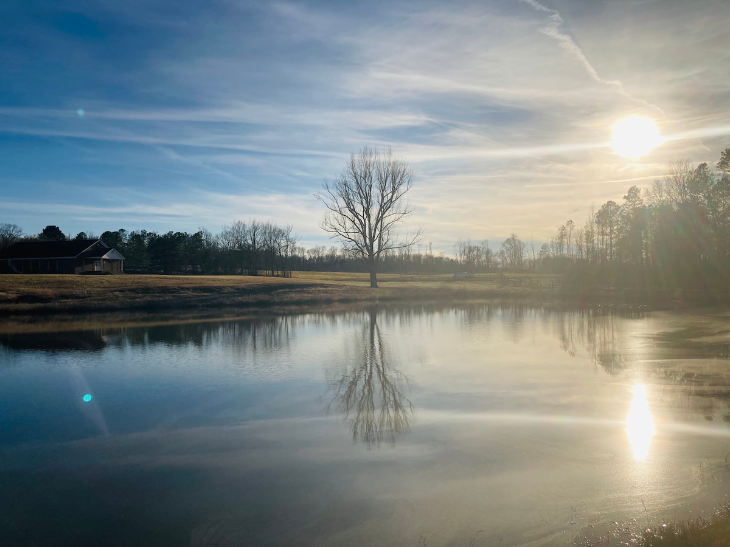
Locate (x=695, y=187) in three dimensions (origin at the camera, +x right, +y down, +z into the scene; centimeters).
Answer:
(3067, -799, 4612)

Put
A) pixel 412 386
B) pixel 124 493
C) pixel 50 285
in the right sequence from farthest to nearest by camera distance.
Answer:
pixel 50 285, pixel 412 386, pixel 124 493

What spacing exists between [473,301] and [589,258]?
2962 cm

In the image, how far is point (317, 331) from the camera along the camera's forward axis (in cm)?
2380

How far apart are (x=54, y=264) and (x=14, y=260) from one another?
5.34m

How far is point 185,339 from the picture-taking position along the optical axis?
20.4 meters

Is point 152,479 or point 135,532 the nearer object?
point 135,532

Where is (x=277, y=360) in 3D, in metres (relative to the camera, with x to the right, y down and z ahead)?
(-2.82, 2.78, 15.96)

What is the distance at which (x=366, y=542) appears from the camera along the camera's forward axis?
5.38 meters

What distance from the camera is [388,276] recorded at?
258 ft

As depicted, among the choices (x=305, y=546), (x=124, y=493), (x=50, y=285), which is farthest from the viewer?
(x=50, y=285)

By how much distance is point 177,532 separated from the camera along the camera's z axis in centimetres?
557

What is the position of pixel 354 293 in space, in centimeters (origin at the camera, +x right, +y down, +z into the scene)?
(-90, 178, 4469)

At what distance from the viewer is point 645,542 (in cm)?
518

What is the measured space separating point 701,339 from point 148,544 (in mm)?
20450

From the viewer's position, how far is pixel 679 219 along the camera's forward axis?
47844 millimetres

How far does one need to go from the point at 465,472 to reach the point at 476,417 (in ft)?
8.88

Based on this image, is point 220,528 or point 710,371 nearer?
point 220,528

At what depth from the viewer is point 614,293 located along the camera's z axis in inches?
1774

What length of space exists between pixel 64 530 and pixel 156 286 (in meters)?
34.0

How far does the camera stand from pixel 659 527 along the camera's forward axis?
5.40m

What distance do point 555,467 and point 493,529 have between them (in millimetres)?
2147

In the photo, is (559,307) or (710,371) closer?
(710,371)
